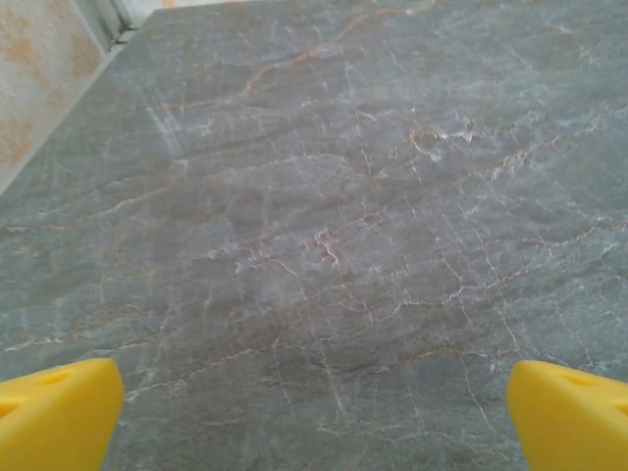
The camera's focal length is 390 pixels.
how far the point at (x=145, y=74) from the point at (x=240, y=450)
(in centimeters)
31.0

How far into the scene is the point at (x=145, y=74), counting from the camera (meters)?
0.329

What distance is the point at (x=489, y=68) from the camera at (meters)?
0.261

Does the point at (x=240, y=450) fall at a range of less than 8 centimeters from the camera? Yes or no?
no

